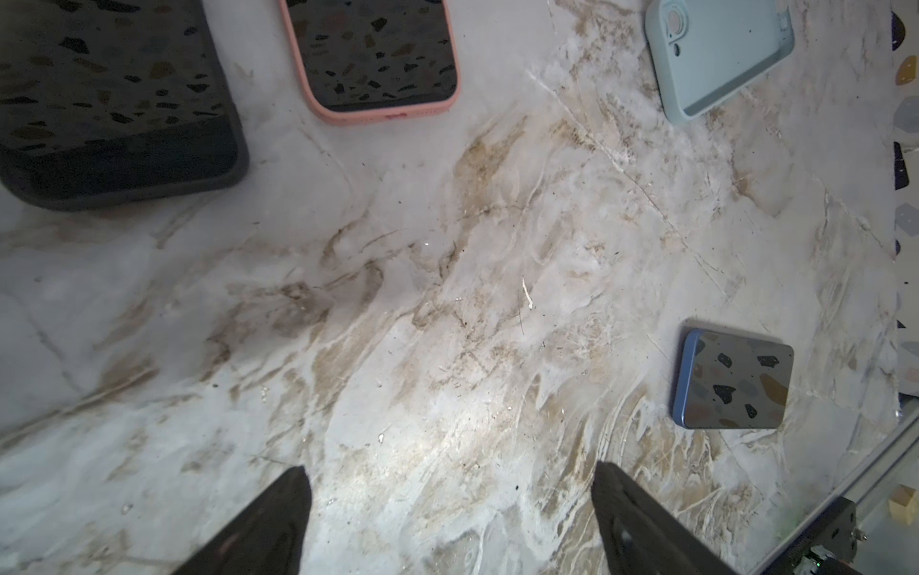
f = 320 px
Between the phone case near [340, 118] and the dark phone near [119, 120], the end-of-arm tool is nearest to the phone case.
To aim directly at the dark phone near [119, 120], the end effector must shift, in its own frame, up.
